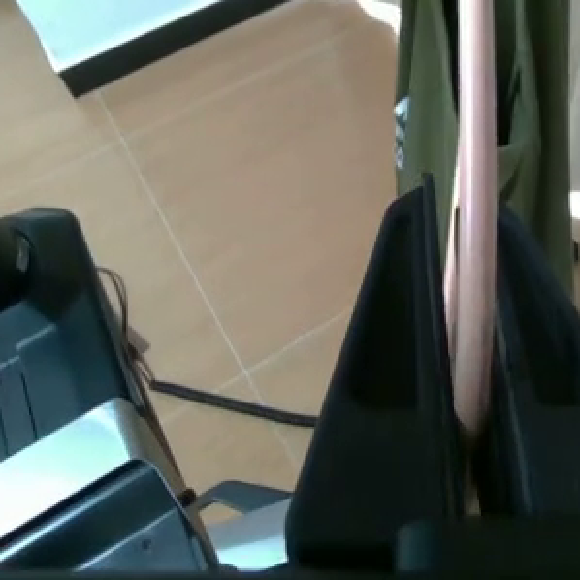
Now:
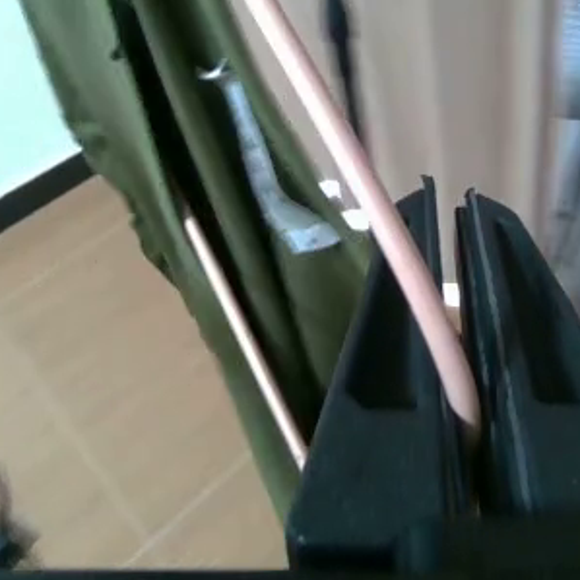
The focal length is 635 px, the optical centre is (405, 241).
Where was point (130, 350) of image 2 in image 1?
[248, 198]
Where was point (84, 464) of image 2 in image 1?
[196, 293]
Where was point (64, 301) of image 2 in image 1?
[192, 143]
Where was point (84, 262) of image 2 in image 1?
[214, 109]
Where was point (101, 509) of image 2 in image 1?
[207, 334]
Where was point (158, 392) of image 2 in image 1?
[269, 242]
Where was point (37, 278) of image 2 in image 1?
[170, 117]
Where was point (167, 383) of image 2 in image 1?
[278, 234]
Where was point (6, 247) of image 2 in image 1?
[145, 83]
